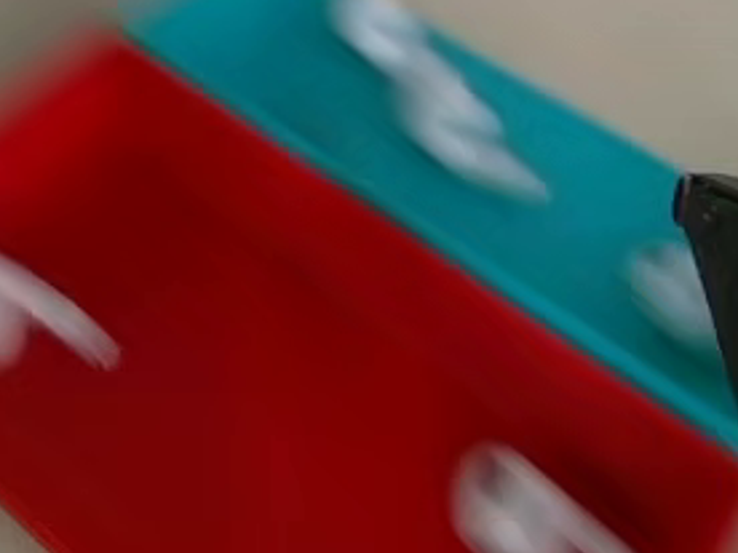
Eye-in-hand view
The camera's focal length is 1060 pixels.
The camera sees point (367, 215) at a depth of 22.3 cm.
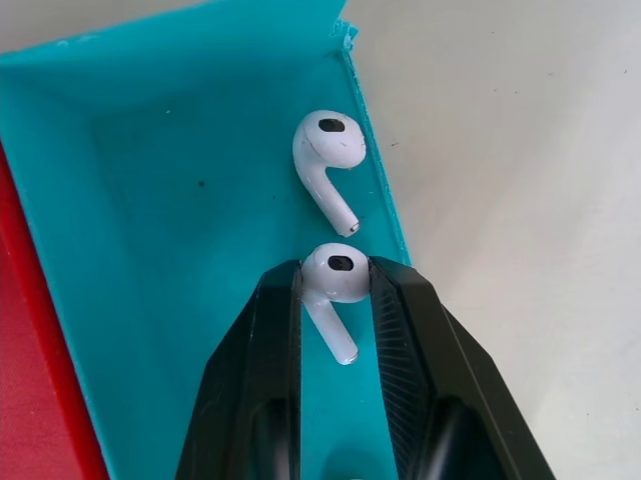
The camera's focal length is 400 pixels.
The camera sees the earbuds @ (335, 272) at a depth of 9.7 cm.
